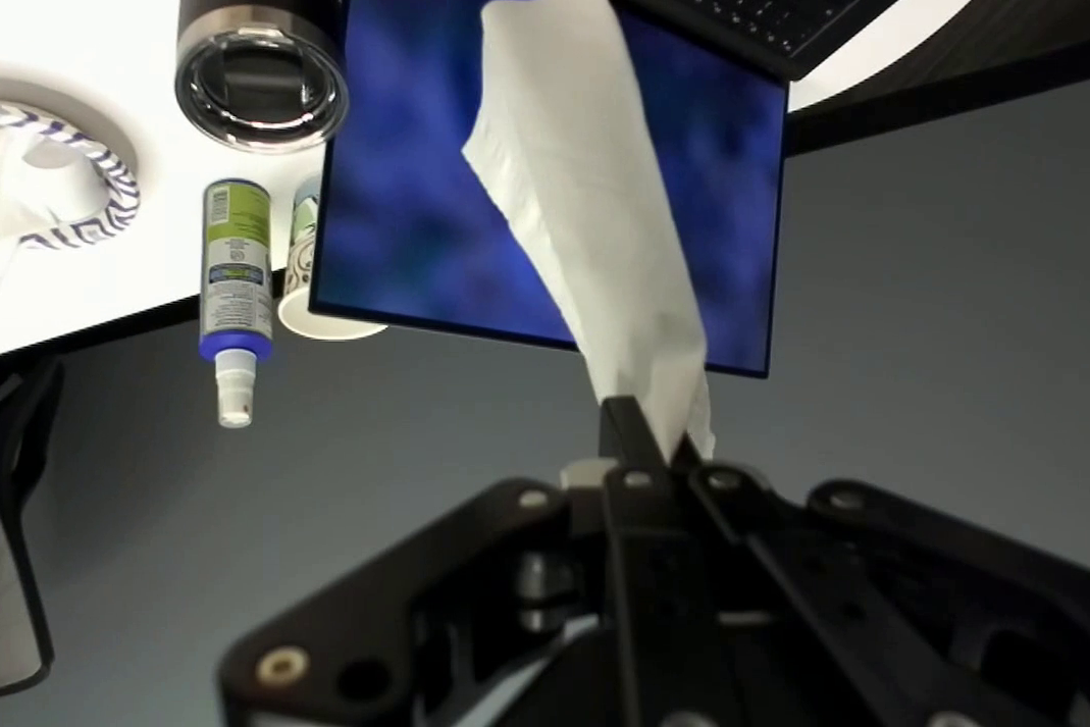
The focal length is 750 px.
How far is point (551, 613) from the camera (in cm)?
12.4
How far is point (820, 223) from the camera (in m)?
2.11
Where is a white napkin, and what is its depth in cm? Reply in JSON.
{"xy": [557, 149], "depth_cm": 17.7}
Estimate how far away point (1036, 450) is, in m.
1.78
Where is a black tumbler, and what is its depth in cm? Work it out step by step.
Location: (258, 70)
Edges: (175, 72), (342, 72)
Size in pixels = 342 − 175 = 167 px
Real size ≈ 6.6 cm
Depth = focal length × real size / size in pixels = 750 × 6.6 / 167 = 29.6 cm
